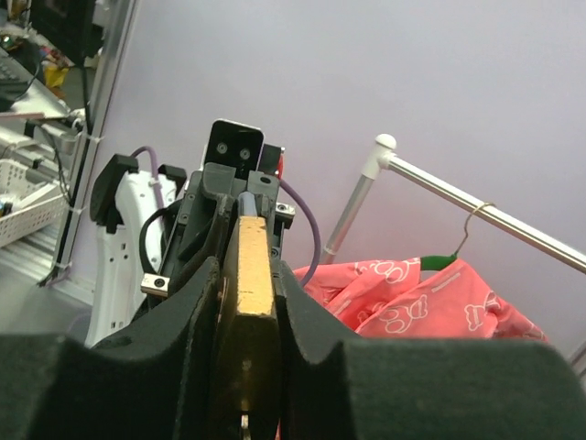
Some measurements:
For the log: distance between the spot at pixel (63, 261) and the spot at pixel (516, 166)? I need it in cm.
87.9 centimetres
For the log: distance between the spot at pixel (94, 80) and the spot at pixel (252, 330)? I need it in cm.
73.0 centimetres
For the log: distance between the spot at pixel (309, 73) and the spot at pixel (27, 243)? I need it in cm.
72.8 centimetres
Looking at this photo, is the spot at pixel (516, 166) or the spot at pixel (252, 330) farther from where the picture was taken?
The spot at pixel (516, 166)
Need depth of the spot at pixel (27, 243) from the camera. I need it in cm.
85.8 centimetres
